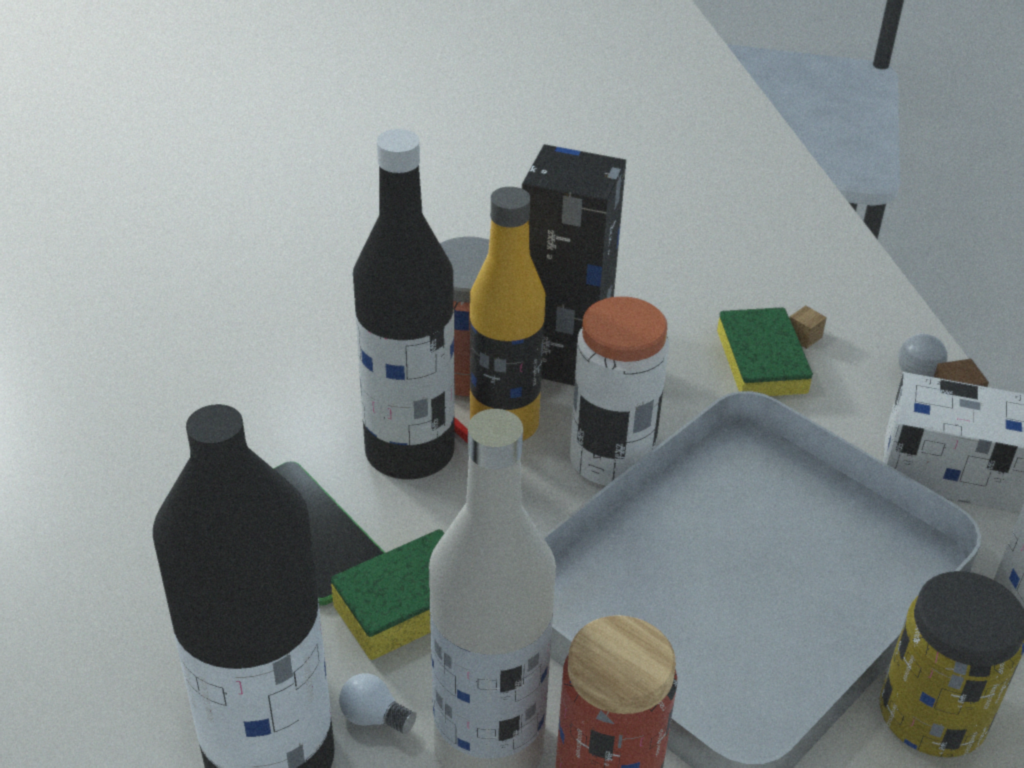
sensor-to-jar near column 953, row 663 distance	885 millimeters
camera depth of the bottle near column 507, row 317	1077 millimeters
measured depth of the surface at column 626, row 578	1058 millimeters
the surface at column 647, row 748 depth estimate	844 millimeters
the jar near column 953, row 663 distance from the bottle near column 507, row 317	416 millimeters
distant one of the surface at column 539, row 170, the surface at column 996, row 357	the surface at column 996, row 357
